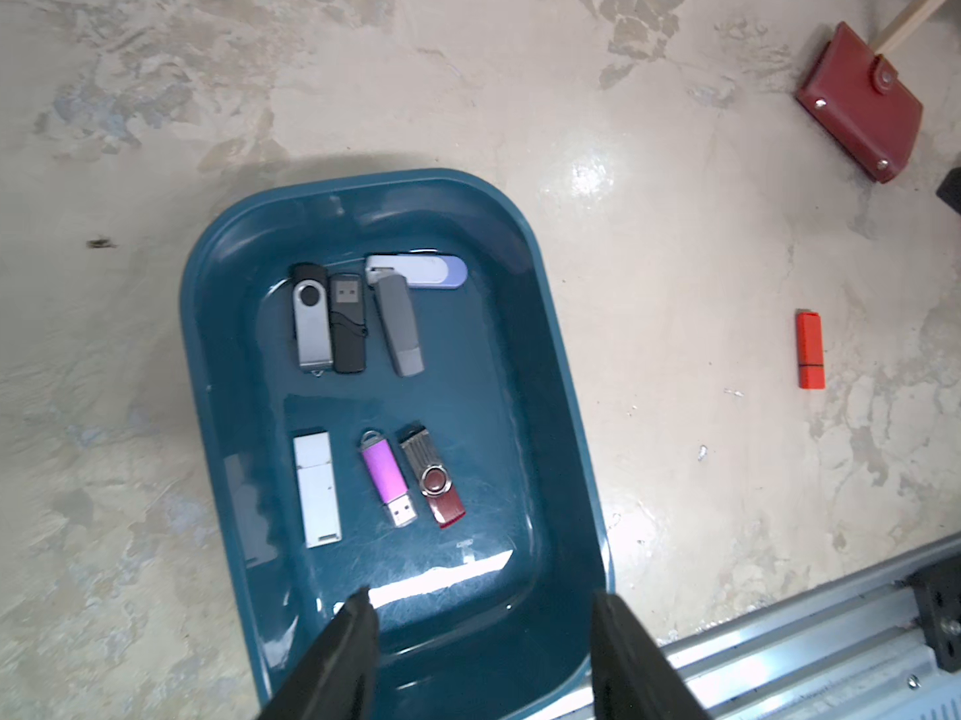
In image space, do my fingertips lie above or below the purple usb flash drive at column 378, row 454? The fingertips appear below the purple usb flash drive at column 378, row 454 in the frame.
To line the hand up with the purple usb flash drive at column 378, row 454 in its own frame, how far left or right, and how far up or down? The gripper should go 6.3 cm to the left and 6.6 cm down.
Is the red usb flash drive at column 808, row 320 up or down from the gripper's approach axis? In gripper coordinates, pointing straight at the red usb flash drive at column 808, row 320 requires the gripper to move down.
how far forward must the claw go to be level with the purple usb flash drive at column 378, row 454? 14.0 cm forward.
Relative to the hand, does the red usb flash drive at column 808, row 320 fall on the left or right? My answer: right.
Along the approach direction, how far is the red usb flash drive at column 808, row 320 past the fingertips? Estimated 25.3 cm.
